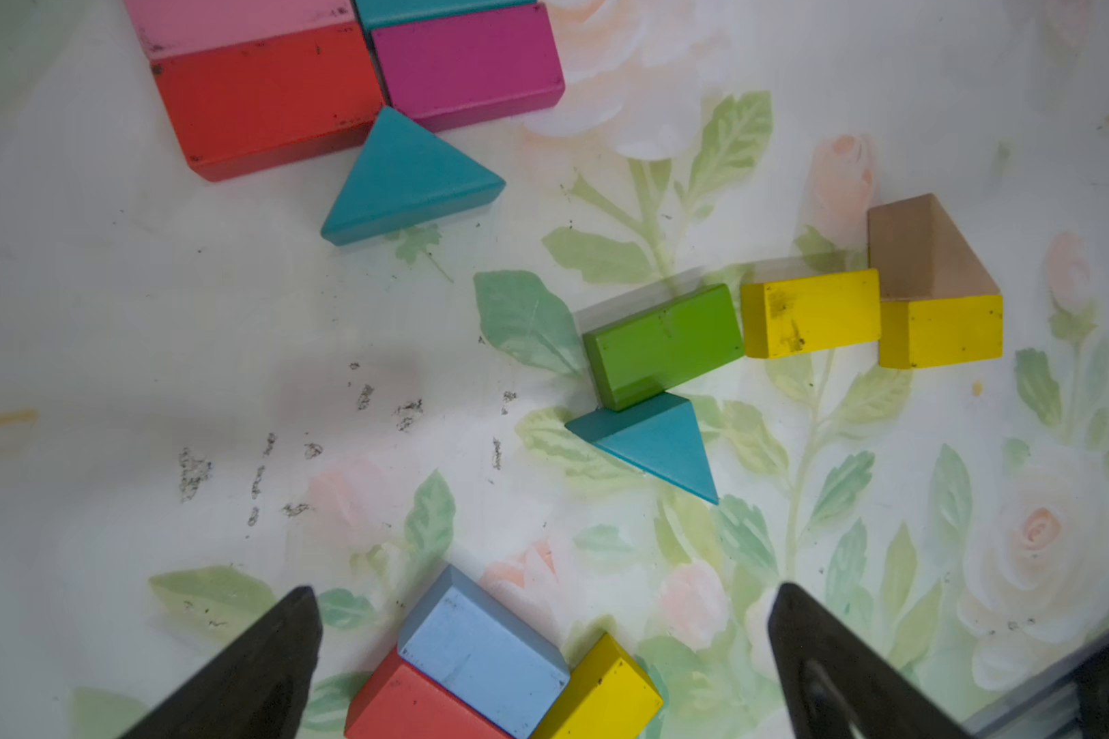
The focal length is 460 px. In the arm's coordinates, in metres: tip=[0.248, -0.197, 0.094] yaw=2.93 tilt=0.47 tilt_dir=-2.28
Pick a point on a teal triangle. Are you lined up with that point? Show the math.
Teal triangle: pixel (412, 181)
Going straight down, the gripper lands at: (498, 478)
Gap right in the image ≈ -0.029 m
Gap up in the image ≈ 0.097 m
Image right, in the arm's axes = (cos(yaw), sin(yaw)) = (cos(2.93), sin(2.93)) = (-0.978, 0.210)
Image up, in the arm's axes = (-sin(yaw), cos(yaw)) = (-0.210, -0.978)
Move = gap right × image right + gap up × image up = -0.029 × (-0.978, 0.210) + 0.097 × (-0.210, -0.978) = (0.008, -0.101) m
New position = tip + move = (0.248, -0.197) + (0.008, -0.101) = (0.256, -0.298) m
Distance to move = √(0.008² + (-0.101)²) = 0.101 m
Lined up (within 0.02 m)? 0.101 ≥ 0.02, so no
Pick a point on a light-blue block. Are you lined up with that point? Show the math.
Light-blue block: pixel (467, 642)
Going straight down, the gripper lands at: (498, 478)
Gap right in the image ≈ -0.014 m
Gap up in the image ≈ -0.051 m
Image right, in the arm's axes = (cos(yaw), sin(yaw)) = (cos(2.93), sin(2.93)) = (-0.978, 0.210)
Image up, in the arm's axes = (-sin(yaw), cos(yaw)) = (-0.210, -0.978)
Move = gap right × image right + gap up × image up = -0.014 × (-0.978, 0.210) + (-0.051) × (-0.210, -0.978) = (0.024, 0.047) m
New position = tip + move = (0.248, -0.197) + (0.024, 0.047) = (0.272, -0.150) m
Distance to move = √(0.024² + 0.047²) = 0.053 m
Lined up (within 0.02 m)? 0.053 ≥ 0.02, so no
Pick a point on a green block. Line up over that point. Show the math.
Green block: pixel (671, 343)
Going straight down, the gripper lands at: (498, 478)
Gap right in the image ≈ 0.067 m
Gap up in the image ≈ 0.050 m
Image right, in the arm's axes = (cos(yaw), sin(yaw)) = (cos(2.93), sin(2.93)) = (-0.978, 0.210)
Image up, in the arm's axes = (-sin(yaw), cos(yaw)) = (-0.210, -0.978)
Move = gap right × image right + gap up × image up = 0.067 × (-0.978, 0.210) + 0.050 × (-0.210, -0.978) = (-0.076, -0.035) m
New position = tip + move = (0.248, -0.197) + (-0.076, -0.035) = (0.172, -0.232) m
Distance to move = √((-0.076)² + (-0.035)²) = 0.084 m
Lined up to begin with (within 0.02 m)? 0.084 ≥ 0.02, so no
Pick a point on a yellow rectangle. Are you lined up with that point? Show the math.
Yellow rectangle: pixel (804, 314)
Going straight down, the gripper lands at: (498, 478)
Gap right in the image ≈ 0.128 m
Gap up in the image ≈ 0.060 m
Image right, in the arm's axes = (cos(yaw), sin(yaw)) = (cos(2.93), sin(2.93)) = (-0.978, 0.210)
Image up, in the arm's axes = (-sin(yaw), cos(yaw)) = (-0.210, -0.978)
Move = gap right × image right + gap up × image up = 0.128 × (-0.978, 0.210) + 0.060 × (-0.210, -0.978) = (-0.138, -0.032) m
New position = tip + move = (0.248, -0.197) + (-0.138, -0.032) = (0.110, -0.229) m
Distance to move = √((-0.138)² + (-0.032)²) = 0.142 m
Lined up (within 0.02 m)? 0.142 ≥ 0.02, so no
